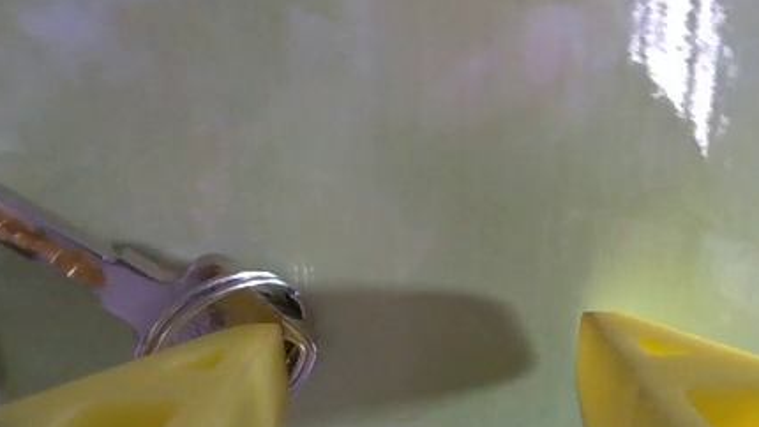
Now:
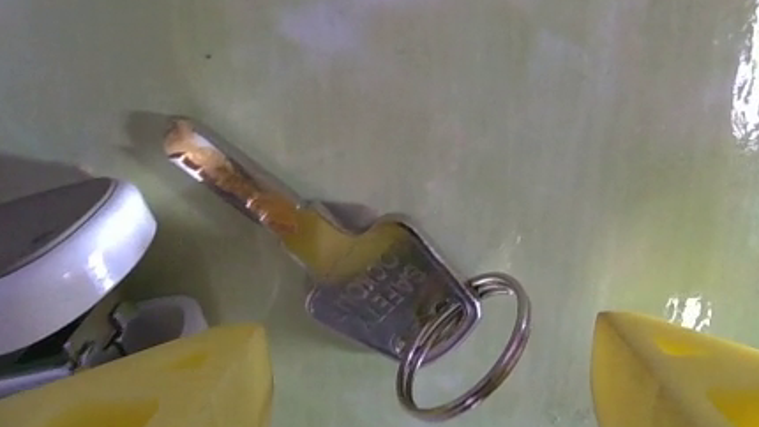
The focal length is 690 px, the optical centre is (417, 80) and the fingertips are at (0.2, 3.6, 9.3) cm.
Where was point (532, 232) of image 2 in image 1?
[317, 226]
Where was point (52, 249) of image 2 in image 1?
out of view
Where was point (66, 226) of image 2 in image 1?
out of view
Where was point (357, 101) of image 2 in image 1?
[113, 100]
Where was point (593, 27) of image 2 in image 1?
[344, 0]
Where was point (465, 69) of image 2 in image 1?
[220, 56]
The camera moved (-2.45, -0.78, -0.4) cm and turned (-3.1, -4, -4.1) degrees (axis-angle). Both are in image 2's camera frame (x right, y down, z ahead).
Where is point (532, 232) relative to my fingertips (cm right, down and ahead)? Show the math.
In image 1: (317, 226)
Lens distortion: small
With the camera's turn undone = (317, 226) rotated by (3.1, 4, 4.1) degrees = (358, 181)
Disparity in x = 358 − 532 = -174 px
Pixels from centre = 358 − 417 = -59 px
Depth = (focal length × move right − pixels from centre × move ahead) / disparity = (690 × (-2.45) − (-59) × (-0.4)) / (-174) = (-1690.5 − 23.6) / (-174) = -1714.1 / (-174) = 9.9 cm
Right of the camera = (x − centre x) × depth / focal length = (532 − 417) × 9.9 / 690 = 1.6 cm
Down from the camera = (y − centre y) × depth / focal length = (232 − 80) × 9.9 / 690 = 2.2 cm
Offset = (right, down, depth) − fingertips = (1.6, 2.2, 9.9) − (0.2, 3.6, 9.3) = (1.4, -1.4, 0.6) cm
Would closing now pinch that exact spot? maybe
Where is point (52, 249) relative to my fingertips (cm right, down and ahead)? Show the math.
In image 1: out of view, so can't triangulate
Depth ≈ 8.4 cm
Right of the camera = (x − centre x) × depth / focal length = (52 − 417) × 8.4 / 690 = -4.4 cm
Down from the camera = (y − centre y) × depth / focal length = (249 − 80) × 8.4 / 690 = 2.1 cm
Offset = (right, down, depth) − fingertips = (-4.4, 2.1, 8.4) − (0.2, 3.6, 9.3) = (-4.6, -1.5, -0.9) cm
Would closing now pinch that exact spot? no
